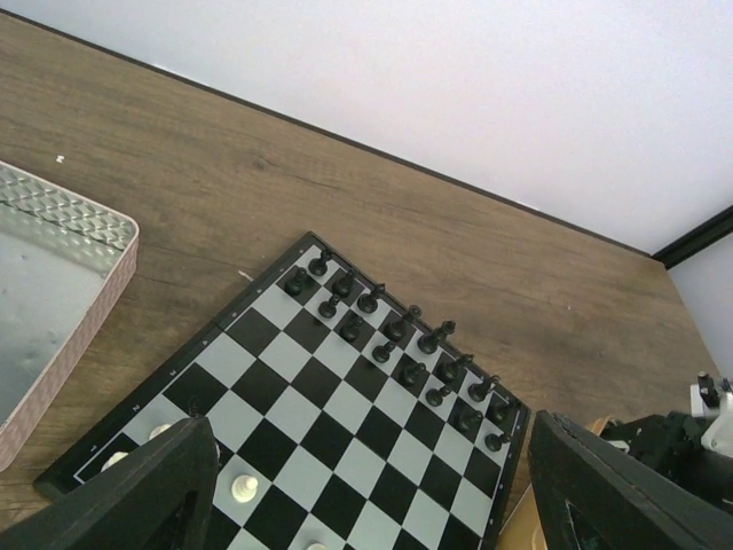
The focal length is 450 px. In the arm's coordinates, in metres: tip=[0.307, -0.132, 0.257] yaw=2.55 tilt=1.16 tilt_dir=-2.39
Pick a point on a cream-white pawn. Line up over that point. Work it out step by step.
Cream-white pawn: pixel (245, 484)
Where the gripper would land: below the picture
Gap right in the picture: about 0.020 m
Gap up in the picture: about 0.041 m
Picture right, in the arm's axes = (cos(yaw), sin(yaw)) = (cos(2.55), sin(2.55)) = (-0.830, 0.558)
Picture up, in the arm's axes = (-sin(yaw), cos(yaw)) = (-0.558, -0.830)
Move = gap right * picture right + gap up * picture up = 0.020 * (-0.830, 0.558) + 0.041 * (-0.558, -0.830) = (-0.039, -0.023) m
Goal = tip + move = (0.307, -0.132) + (-0.039, -0.023) = (0.268, -0.155) m
Length of the move = sqrt((-0.039)^2 + (-0.023)^2) = 0.045 m
Lined up before moving (within 0.02 m)? 0.045 >= 0.02, so no
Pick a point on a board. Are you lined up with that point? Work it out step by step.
Board: pixel (362, 466)
Where the gripper would land: below the picture
Gap right in the picture: about 0.105 m
Gap up in the picture: about 0.064 m
Picture right, in the arm's axes = (cos(yaw), sin(yaw)) = (cos(2.55), sin(2.55)) = (-0.830, 0.558)
Picture up, in the arm's axes = (-sin(yaw), cos(yaw)) = (-0.558, -0.830)
Move = gap right * picture right + gap up * picture up = 0.105 * (-0.830, 0.558) + 0.064 * (-0.558, -0.830) = (-0.123, 0.005) m
Goal = tip + move = (0.307, -0.132) + (-0.123, 0.005) = (0.184, -0.127) m
Length of the move = sqrt((-0.123)^2 + 0.005^2) = 0.123 m
Lined up (within 0.02 m)? 0.123 >= 0.02, so no
